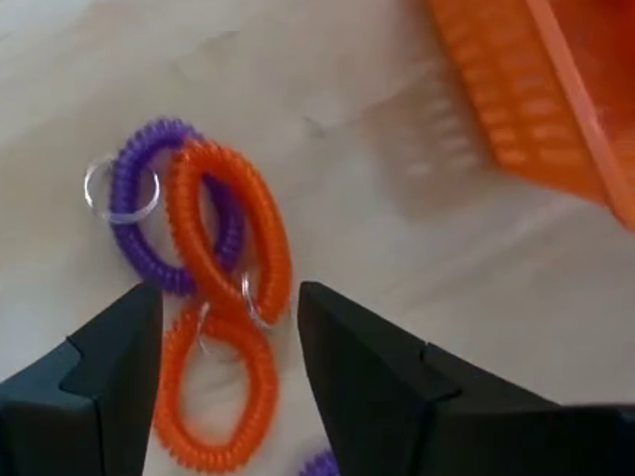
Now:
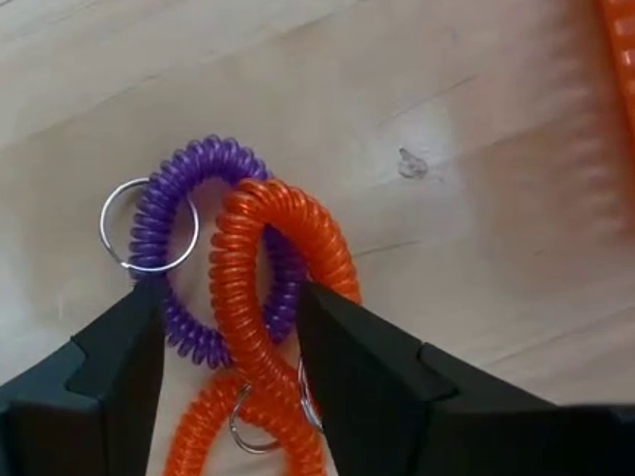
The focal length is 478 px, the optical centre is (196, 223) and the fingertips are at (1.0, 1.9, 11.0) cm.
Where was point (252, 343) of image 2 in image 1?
[208, 272]
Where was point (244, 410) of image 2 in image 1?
[208, 329]
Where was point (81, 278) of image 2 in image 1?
[71, 235]
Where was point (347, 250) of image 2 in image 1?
[273, 200]
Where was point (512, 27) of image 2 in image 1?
[370, 29]
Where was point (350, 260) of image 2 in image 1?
[276, 207]
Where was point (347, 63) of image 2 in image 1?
[257, 62]
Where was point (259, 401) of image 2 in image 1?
[219, 319]
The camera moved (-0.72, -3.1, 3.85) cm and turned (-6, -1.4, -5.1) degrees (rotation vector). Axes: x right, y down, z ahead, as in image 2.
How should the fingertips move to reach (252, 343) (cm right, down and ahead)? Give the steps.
Match in image 1: (208, 272)
Lens distortion: small
Without the rotation = (208, 272) rotated by (6, 1.4, 5.1) degrees = (217, 223)
Shift in y = 223 - 343 = -120 px
Pixels from centre = 223 - 223 = 0 px
Depth = (focal length · move down - pixels from centre · move ahead) / shift = (478 · (-3.1) - 0 · 3.85) / (-120) = (-1481.8 - 0) / (-120) = -1481.8 / (-120) = 12.3 cm
Right of the camera = (x - centre x) · depth / focal length = (252 - 196) · 12.3 / 478 = 1.4 cm
Down from the camera = (y - centre y) · depth / focal length = (343 - 223) · 12.3 / 478 = 3.1 cm
From the fingertips = (right, down, depth) - fingertips = (1.4, 3.1, 12.3) - (1.0, 1.9, 11.0) = (0.4, 1.2, 1.3) cm
Would the fingertips close on that exact spot? maybe
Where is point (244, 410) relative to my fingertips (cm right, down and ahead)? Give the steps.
Match in image 1: (208, 329)
Lens distortion: small
Without the rotation = (208, 329) rotated by (6, 1.4, 5.1) degrees = (212, 279)
Shift in y = 279 - 410 = -131 px
Pixels from centre = 279 - 223 = 56 px
Depth = (focal length · move down - pixels from centre · move ahead) / shift = (478 · (-3.1) - 56 · 3.85) / (-131) = (-1481.8 - 215.6) / (-131) = -1697.4 / (-131) = 13.0 cm
Right of the camera = (x - centre x) · depth / focal length = (244 - 196) · 13.0 / 478 = 1.3 cm
Down from the camera = (y - centre y) · depth / focal length = (410 - 223) · 13.0 / 478 = 5.1 cm
From the fingertips = (right, down, depth) - fingertips = (1.3, 5.1, 13.0) - (1.0, 1.9, 11.0) = (0.3, 3.2, 2.0) cm
Would the fingertips close on that exact spot? no
